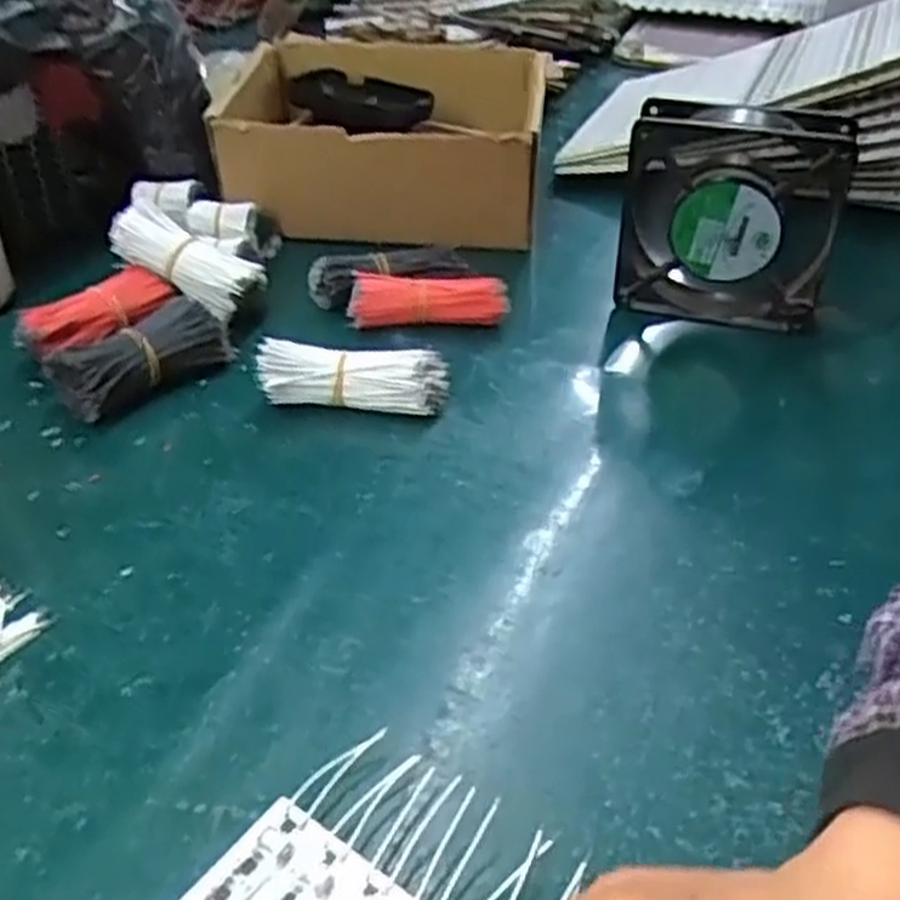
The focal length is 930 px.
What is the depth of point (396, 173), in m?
0.693
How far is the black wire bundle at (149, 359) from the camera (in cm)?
51.3
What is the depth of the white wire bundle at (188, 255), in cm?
57.0
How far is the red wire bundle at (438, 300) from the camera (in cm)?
56.5
